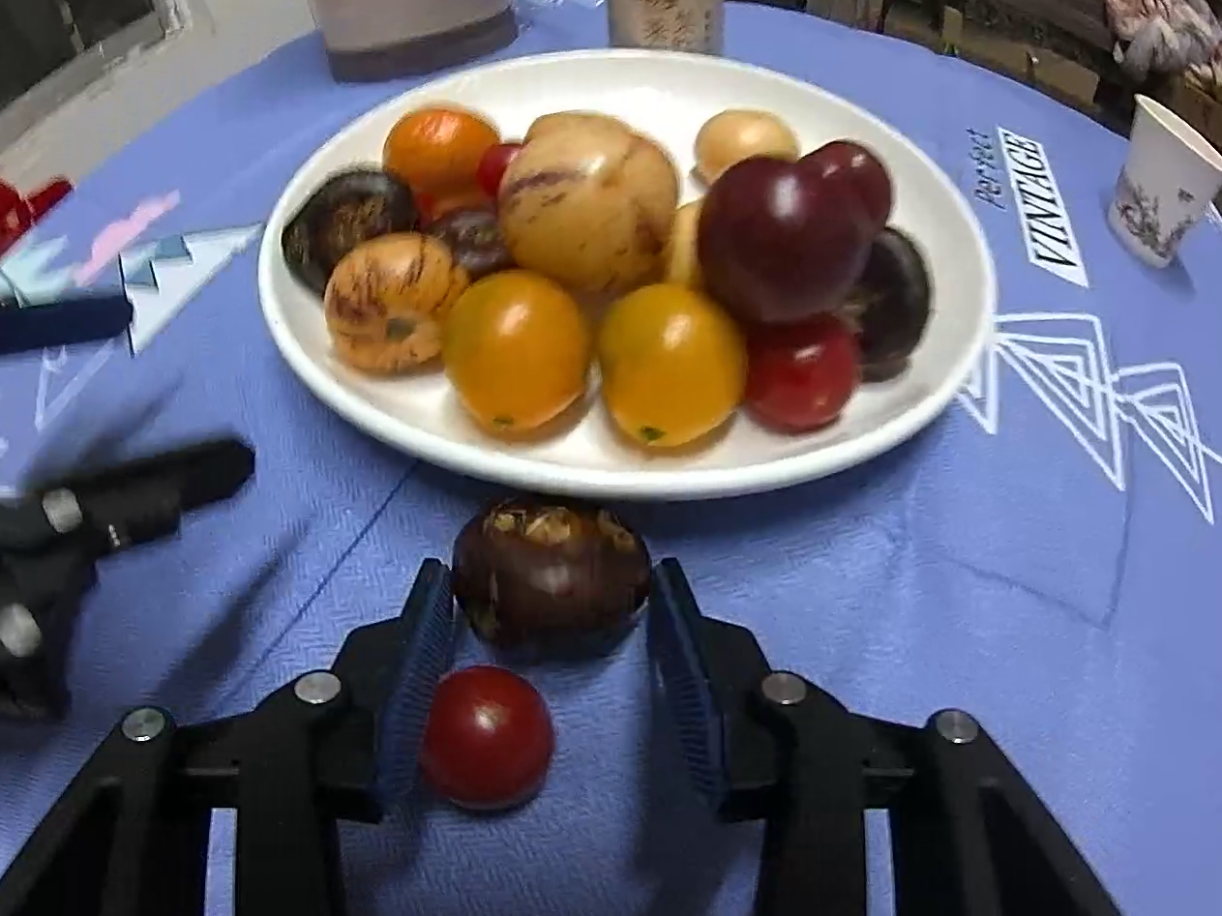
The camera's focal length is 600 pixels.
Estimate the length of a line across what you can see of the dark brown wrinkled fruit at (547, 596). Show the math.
Physical size ≈ 3.2 cm
Endpoints: (541, 655), (558, 504)
Size in pixels = √((558 − 541)² + (655 − 504)²) = 152 px
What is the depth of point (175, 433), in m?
0.185
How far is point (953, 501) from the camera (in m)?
0.141
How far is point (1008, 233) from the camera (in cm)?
21.1
